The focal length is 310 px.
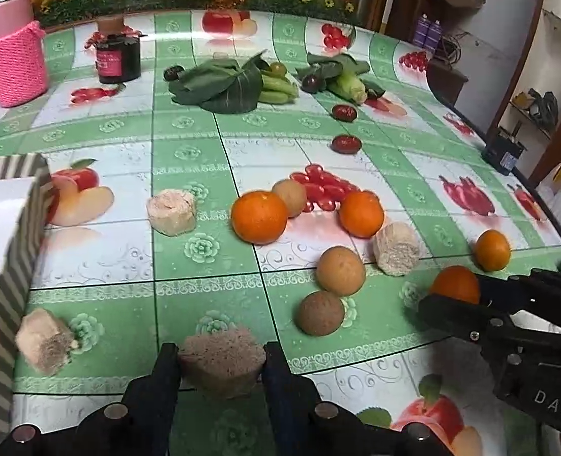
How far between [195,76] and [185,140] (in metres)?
0.112

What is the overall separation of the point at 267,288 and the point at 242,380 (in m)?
0.067

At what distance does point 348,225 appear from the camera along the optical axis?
0.201 m

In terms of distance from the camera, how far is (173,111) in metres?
0.282

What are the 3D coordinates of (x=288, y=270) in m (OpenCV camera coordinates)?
(0.005, 0.024, 0.176)

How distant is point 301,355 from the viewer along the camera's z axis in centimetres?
14.2

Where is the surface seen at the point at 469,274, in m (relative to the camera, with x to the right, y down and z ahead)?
(0.108, 0.022, 0.153)

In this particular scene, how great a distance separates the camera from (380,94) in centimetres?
41.8

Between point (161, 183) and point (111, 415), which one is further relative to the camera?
point (161, 183)

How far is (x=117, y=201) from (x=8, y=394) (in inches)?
5.40

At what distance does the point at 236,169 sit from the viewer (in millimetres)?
230

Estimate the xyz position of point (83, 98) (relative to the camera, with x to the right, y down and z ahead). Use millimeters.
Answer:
(-214, -158, 286)

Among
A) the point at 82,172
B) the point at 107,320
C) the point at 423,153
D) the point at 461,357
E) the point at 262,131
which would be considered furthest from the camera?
the point at 423,153

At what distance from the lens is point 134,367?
0.387 ft

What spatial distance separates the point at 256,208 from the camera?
17.0 centimetres

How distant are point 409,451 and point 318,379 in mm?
80

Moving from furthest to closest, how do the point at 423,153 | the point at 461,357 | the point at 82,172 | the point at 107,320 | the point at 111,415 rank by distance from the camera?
the point at 423,153, the point at 82,172, the point at 461,357, the point at 107,320, the point at 111,415

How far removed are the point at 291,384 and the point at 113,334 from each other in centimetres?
9.1

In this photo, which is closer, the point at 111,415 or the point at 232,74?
the point at 111,415

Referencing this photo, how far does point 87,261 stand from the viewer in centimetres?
14.9

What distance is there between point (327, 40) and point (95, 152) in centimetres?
46.3

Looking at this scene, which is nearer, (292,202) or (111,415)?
(111,415)

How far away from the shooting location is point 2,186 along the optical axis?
0.497 feet
